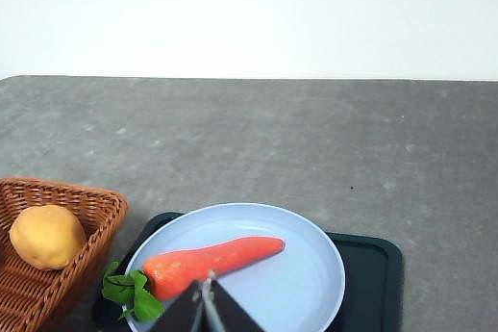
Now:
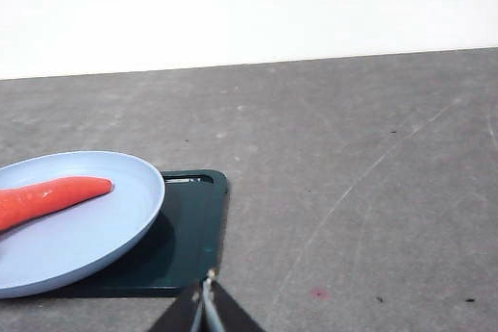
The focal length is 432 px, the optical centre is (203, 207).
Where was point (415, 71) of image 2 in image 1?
out of view
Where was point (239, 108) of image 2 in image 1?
[408, 147]
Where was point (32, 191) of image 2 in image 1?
[218, 252]
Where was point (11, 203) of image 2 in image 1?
[202, 266]
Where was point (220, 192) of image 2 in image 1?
[395, 272]
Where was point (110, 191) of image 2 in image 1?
[281, 250]
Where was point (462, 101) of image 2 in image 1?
out of view
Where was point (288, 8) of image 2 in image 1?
[474, 25]
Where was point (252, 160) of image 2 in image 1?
[426, 228]
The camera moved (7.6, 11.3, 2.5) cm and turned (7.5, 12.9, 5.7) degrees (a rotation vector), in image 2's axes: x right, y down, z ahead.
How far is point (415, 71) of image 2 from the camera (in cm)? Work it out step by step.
In image 1: out of view, so can't triangulate
Depth by eye ~ 60.9 cm
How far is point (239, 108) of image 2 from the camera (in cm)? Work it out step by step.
In image 1: (408, 147)
Lens distortion: small
Corrected for the turn = (408, 147) rotated by (-7.5, -12.9, -5.7) degrees = (294, 193)
Parallax in y = 193 - 108 = 85 px
Pixels from centre = 193 - 207 = -14 px
Depth = (focal length * move down - pixels from centre * move ahead) / parallax = (432 * 11.3 - (-14) * 2.5) / 85 = (4881.6 - (-35)) / 85 = 4916.6 / 85 = 57.8 cm
